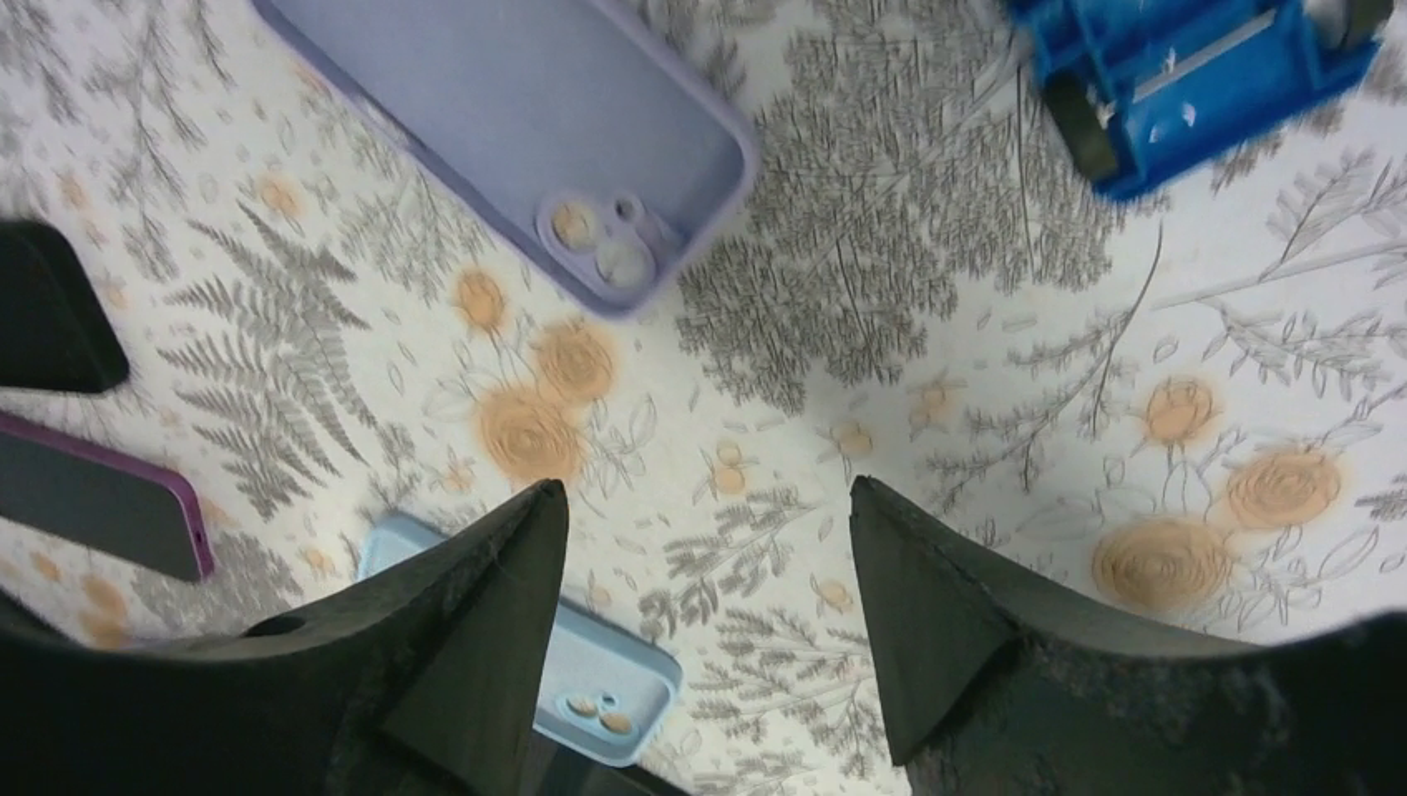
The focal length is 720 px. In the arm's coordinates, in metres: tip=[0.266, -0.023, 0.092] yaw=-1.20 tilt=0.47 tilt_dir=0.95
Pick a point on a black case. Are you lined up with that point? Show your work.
Black case: pixel (60, 349)
Going straight down, the gripper lands at: (785, 336)
Offset right in the picture ≈ -0.315 m
Offset up in the picture ≈ -0.033 m
Picture right, in the arm's axes = (cos(yaw), sin(yaw)) = (cos(-1.20), sin(-1.20)) = (0.362, -0.932)
Picture up, in the arm's axes = (-sin(yaw), cos(yaw)) = (0.932, 0.362)
Move = offset right × picture right + offset up × picture up = -0.315 × (0.362, -0.932) + (-0.033) × (0.932, 0.362) = (-0.145, 0.282) m
Target = tip + move = (0.266, -0.023) + (-0.145, 0.282) = (0.121, 0.259) m
Distance to move = √((-0.145)² + 0.282²) = 0.317 m
Lined up (within 0.02 m)? 0.317 ≥ 0.02, so no
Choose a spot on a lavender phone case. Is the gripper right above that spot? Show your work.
Lavender phone case: pixel (85, 493)
Going straight down, the gripper lands at: (785, 336)
Offset right in the picture ≈ -0.346 m
Offset up in the picture ≈ -0.113 m
Picture right, in the arm's axes = (cos(yaw), sin(yaw)) = (cos(-1.20), sin(-1.20)) = (0.362, -0.932)
Picture up, in the arm's axes = (-sin(yaw), cos(yaw)) = (0.932, 0.362)
Move = offset right × picture right + offset up × picture up = -0.346 × (0.362, -0.932) + (-0.113) × (0.932, 0.362) = (-0.231, 0.282) m
Target = tip + move = (0.266, -0.023) + (-0.231, 0.282) = (0.035, 0.259) m
Distance to move = √((-0.231)² + 0.282²) = 0.365 m
Lined up (within 0.02 m)? 0.365 ≥ 0.02, so no
